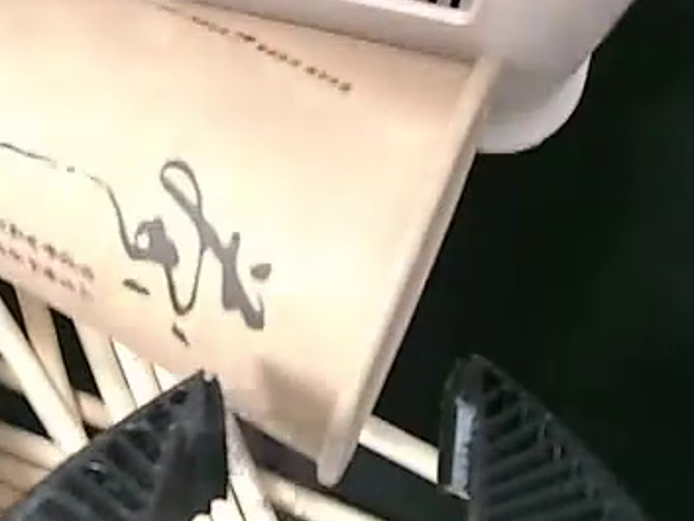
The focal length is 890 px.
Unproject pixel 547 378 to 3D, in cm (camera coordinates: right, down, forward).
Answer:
(4.0, 2.4, 18.4)

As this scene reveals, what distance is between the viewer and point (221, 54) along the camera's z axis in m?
0.146

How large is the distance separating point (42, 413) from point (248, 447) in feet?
0.146

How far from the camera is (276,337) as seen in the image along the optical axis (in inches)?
5.48

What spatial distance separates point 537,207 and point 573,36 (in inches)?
2.23

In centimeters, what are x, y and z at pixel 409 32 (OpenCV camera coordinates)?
(1.0, -3.6, 14.4)

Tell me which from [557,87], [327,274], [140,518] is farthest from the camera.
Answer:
[557,87]

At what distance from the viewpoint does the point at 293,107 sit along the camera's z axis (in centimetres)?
14.0

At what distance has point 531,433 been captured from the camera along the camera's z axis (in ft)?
0.381

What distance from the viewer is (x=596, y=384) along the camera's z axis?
183 millimetres

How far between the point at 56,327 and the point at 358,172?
9.1 cm

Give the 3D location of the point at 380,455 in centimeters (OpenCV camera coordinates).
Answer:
(0.7, 4.0, 18.4)

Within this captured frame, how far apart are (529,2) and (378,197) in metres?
0.034

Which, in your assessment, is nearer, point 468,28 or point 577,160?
point 468,28

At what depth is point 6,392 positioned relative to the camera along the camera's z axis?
0.623ft

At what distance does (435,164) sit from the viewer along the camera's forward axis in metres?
0.135

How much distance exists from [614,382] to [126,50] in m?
0.114

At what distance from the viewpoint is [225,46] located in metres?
0.146

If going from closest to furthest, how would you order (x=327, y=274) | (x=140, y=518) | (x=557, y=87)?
(x=140, y=518), (x=327, y=274), (x=557, y=87)

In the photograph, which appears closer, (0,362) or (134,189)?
(134,189)

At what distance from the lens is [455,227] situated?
188 mm

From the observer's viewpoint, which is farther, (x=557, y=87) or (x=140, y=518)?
(x=557, y=87)
